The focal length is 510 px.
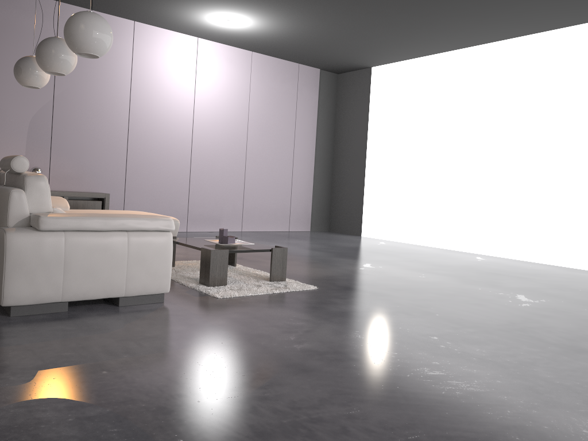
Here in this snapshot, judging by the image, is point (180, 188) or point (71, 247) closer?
point (71, 247)

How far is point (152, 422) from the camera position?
158cm

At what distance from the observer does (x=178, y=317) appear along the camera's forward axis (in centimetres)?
285

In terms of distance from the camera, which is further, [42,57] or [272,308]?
[42,57]

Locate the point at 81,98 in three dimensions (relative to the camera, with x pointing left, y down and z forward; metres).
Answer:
(2.85, -1.30, 6.80)

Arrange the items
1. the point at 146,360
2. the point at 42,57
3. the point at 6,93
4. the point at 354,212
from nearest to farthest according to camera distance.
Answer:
the point at 146,360, the point at 42,57, the point at 6,93, the point at 354,212

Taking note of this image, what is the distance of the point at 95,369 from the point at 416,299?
2.42 metres

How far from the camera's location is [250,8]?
6.43 m

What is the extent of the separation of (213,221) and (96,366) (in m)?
6.12

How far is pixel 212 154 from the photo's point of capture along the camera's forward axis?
807 cm

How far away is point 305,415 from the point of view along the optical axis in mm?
1700

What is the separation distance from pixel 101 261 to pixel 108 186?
448cm

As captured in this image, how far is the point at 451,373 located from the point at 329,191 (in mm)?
7530

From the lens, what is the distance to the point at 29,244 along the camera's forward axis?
2659mm

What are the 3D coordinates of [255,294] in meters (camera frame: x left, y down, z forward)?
(0.27, 0.70, 3.56)

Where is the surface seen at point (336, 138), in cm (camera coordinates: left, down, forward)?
(-81, -107, 964)

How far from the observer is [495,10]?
19.6ft

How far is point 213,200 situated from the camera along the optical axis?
8.12m

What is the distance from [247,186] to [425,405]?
684 cm

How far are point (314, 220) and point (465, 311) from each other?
6.10 m

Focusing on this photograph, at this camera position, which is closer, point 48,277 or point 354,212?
point 48,277

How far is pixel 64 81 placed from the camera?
6.67 meters

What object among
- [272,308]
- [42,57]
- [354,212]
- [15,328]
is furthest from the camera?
[354,212]
